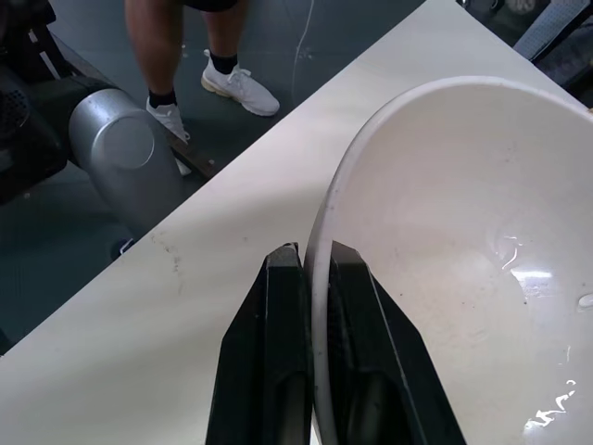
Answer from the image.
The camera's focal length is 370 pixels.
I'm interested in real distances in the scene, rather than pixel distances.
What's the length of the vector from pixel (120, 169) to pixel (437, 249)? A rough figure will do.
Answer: I'd say 34 centimetres.
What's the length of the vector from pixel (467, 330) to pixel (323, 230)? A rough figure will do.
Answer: I'd say 10 centimetres.
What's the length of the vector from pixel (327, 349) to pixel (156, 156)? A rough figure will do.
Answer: I'd say 38 centimetres.
